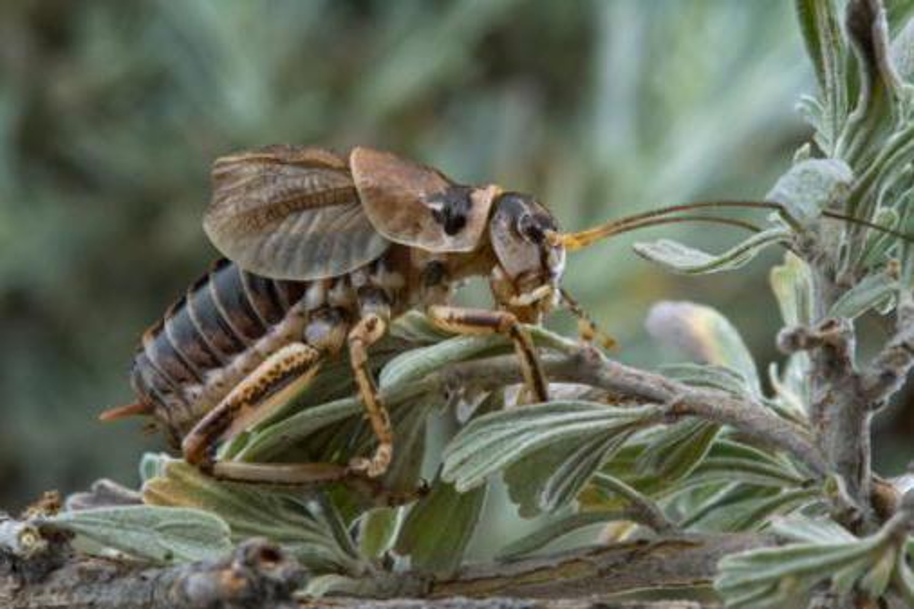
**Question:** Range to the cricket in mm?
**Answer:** Close to 113 mm.

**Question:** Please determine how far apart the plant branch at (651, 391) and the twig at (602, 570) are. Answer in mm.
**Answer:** 8 mm

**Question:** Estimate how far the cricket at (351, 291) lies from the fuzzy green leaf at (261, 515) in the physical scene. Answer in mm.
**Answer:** About 17 mm, straight-line.

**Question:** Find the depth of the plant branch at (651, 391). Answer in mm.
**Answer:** Maybe 92 mm.

